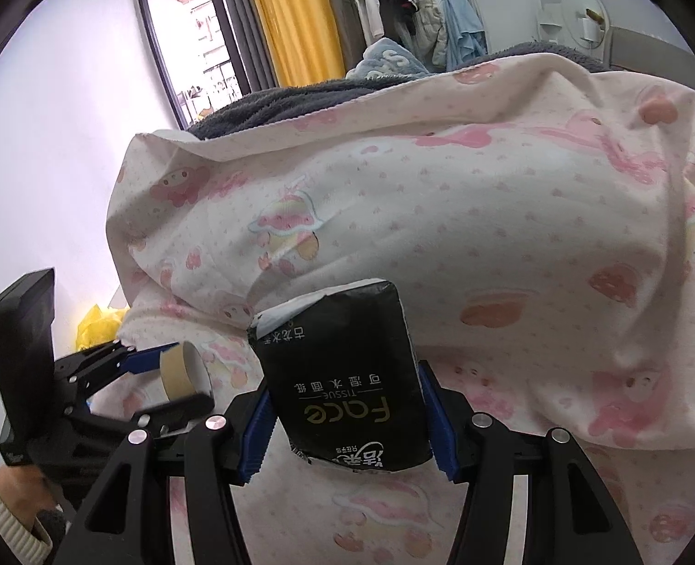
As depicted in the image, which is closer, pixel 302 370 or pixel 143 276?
pixel 302 370

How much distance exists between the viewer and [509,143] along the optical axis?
0.096 meters

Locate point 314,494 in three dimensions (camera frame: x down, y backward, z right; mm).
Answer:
(112, -118, -18)

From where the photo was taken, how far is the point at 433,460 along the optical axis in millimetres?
119

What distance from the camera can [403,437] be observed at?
0.290 ft

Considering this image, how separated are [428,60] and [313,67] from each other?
74.8 centimetres

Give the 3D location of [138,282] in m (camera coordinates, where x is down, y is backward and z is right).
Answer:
(-0.003, -0.350, -0.324)

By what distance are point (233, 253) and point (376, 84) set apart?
21.6 centimetres

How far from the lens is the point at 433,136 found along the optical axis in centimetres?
12.5

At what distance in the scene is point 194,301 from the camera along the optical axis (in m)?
0.220

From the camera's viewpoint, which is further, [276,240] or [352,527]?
[276,240]

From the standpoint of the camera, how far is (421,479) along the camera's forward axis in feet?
0.373

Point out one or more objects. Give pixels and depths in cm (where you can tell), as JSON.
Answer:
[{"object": "yellow bag", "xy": [99, 326]}, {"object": "black tissue pack", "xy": [345, 379], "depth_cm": 8.5}]

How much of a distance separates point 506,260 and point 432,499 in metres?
0.117

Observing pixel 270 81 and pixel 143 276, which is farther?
pixel 270 81

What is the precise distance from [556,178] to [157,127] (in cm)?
226.1

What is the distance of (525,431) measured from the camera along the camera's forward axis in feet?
0.418

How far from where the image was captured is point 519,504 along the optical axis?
0.092m
